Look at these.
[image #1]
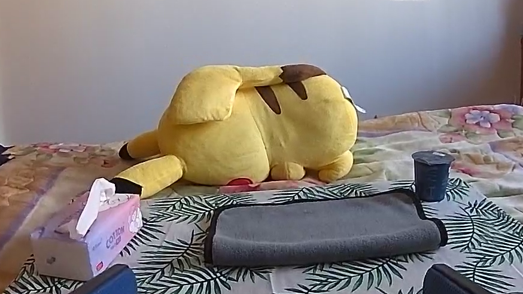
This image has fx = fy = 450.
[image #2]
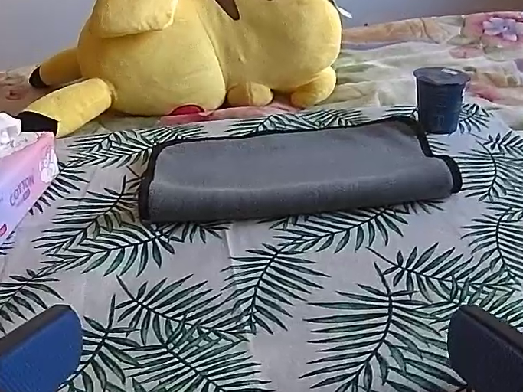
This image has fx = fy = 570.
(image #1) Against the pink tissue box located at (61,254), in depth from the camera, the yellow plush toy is farther.
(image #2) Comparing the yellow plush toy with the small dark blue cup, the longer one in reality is the yellow plush toy.
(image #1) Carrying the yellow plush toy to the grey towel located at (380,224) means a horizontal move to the right in the frame.
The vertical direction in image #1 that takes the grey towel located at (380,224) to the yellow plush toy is up.
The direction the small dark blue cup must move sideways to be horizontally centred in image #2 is left.
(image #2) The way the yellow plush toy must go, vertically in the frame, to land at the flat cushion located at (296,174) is down.
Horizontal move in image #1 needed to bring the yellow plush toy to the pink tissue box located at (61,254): left.
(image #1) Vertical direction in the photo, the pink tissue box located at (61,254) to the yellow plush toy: up.
